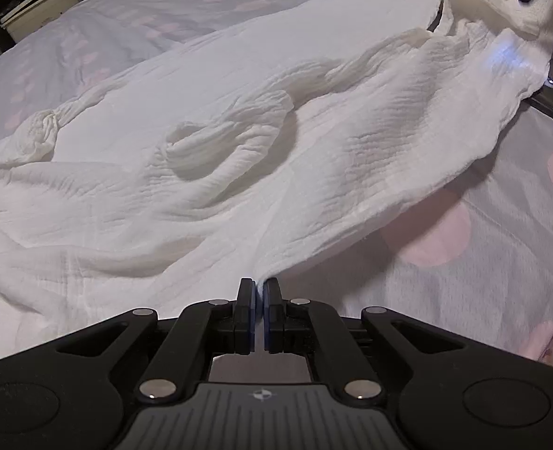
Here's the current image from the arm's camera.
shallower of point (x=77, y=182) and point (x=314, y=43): Point (x=77, y=182)
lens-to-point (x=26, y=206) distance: 321 mm
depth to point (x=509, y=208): 226 mm
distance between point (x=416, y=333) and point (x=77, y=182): 343 mm
